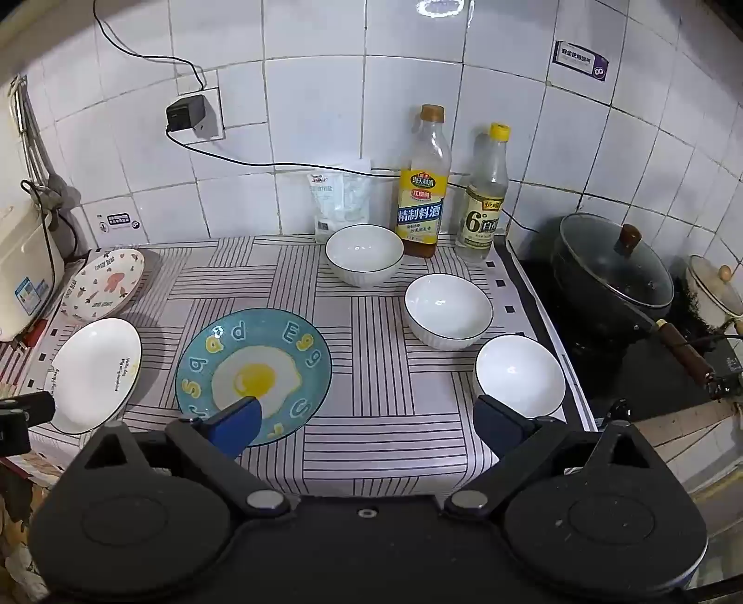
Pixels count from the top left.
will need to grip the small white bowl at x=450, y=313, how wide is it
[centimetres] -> 11.9 cm
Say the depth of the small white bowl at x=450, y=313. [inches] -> 19.2 in
